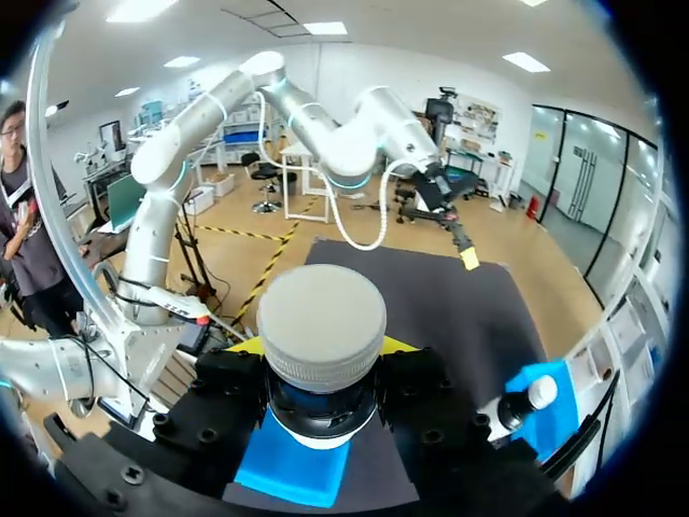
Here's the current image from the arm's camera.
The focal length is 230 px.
Q: How much larger is the depth of the surface at column 440, row 249 than that of the surface at column 309, row 141?
[1] 503 centimeters [2] 288 centimeters [3] 165 centimeters [4] 95 centimeters
A: 3
Q: Estimate the distance from the camera to the surface at column 487, row 133.
[1] 668 centimeters [2] 314 centimeters [3] 458 centimeters
A: 2
Q: Please report the distance between the lens and the surface at column 178, row 315.
[1] 13 centimeters [2] 25 centimeters [3] 48 centimeters
A: 3
Q: At what distance from the camera does the surface at column 433, row 241 appear?
[1] 348 centimeters [2] 545 centimeters [3] 222 centimeters [4] 853 centimeters
A: 3
